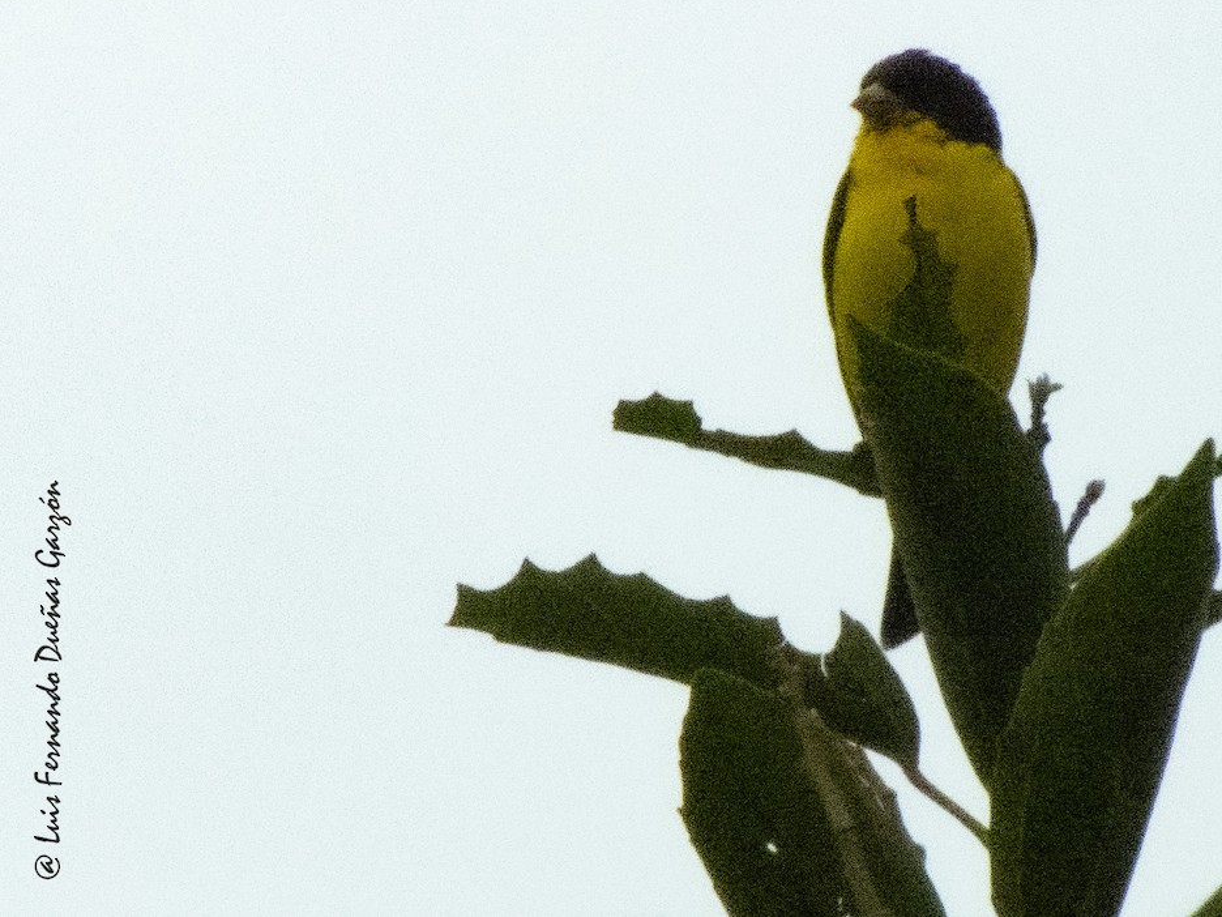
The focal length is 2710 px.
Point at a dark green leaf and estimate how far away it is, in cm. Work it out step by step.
Pixel: (962, 525)
Opposite edges: (922, 353), (987, 776)
Span in the image = sqrt((987 - 922)^2 + (776 - 353)^2) = 428 px
True span: about 7.4 cm
Distance from the camera = focal length * true span / span in the image = 2710 * 7.4 / 428 = 46.9 cm
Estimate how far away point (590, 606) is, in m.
0.484
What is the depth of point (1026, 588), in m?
0.468
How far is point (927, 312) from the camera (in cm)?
48.6
